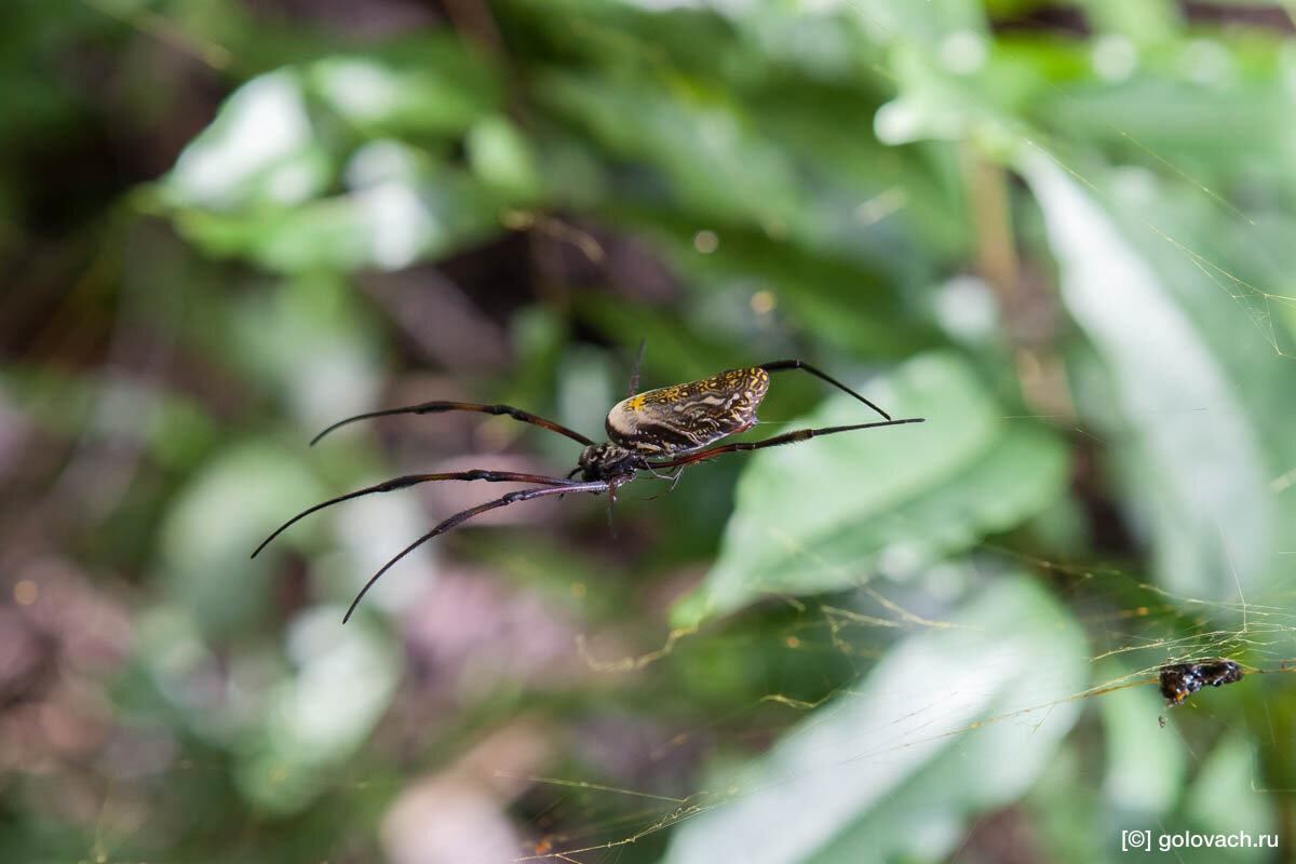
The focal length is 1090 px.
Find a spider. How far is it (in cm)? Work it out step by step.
Pixel: (624, 449)
Edges: (252, 553), (920, 419)
Size in the image = √((920 - 252)² + (553 - 419)²) = 681 px
Physical size ≈ 10.0 cm
Depth = focal length × physical size / size in the image = 1090 × 10.0 / 681 = 16.0 cm
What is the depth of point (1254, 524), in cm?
21.4
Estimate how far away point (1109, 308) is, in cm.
21.4
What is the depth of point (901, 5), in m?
0.232
